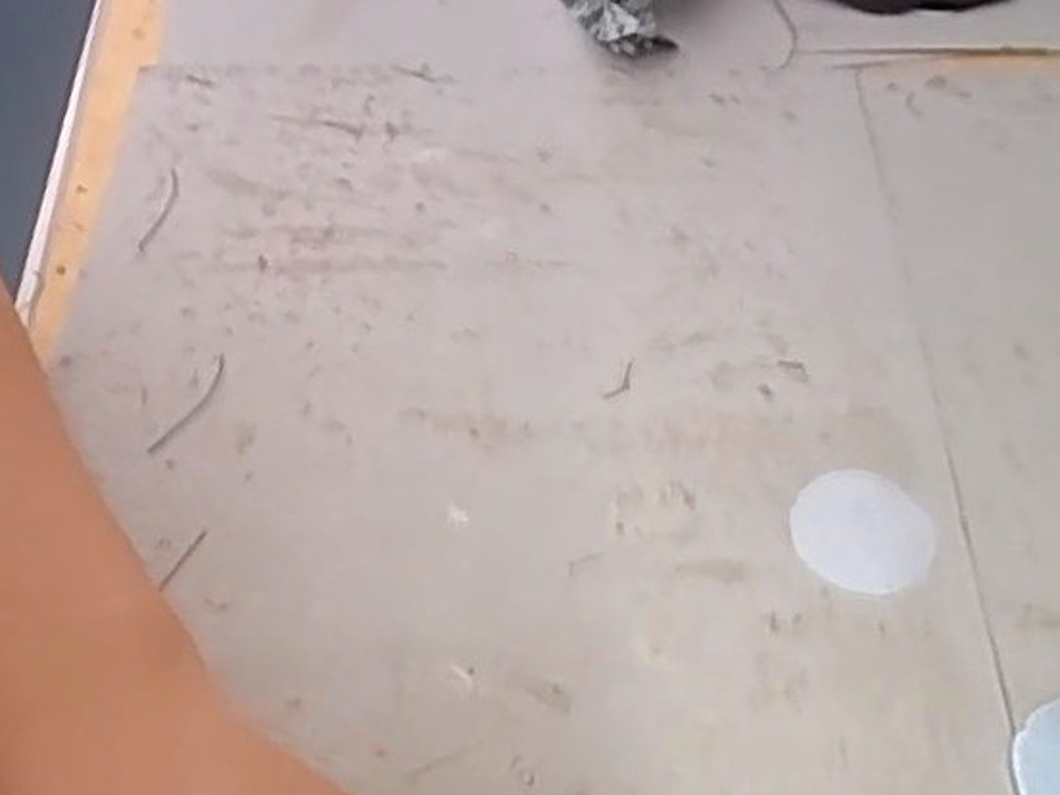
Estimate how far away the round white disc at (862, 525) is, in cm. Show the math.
Endpoints: (789, 533), (934, 534)
Real span ≈ 4.0 cm
Span in the image = √((934 − 789)² + (534 − 533)²) = 145 px
Focal length ≈ 1120 px
Depth = focal length × real span / span in the image = 1120 × 4.0 / 145 = 30.9 cm
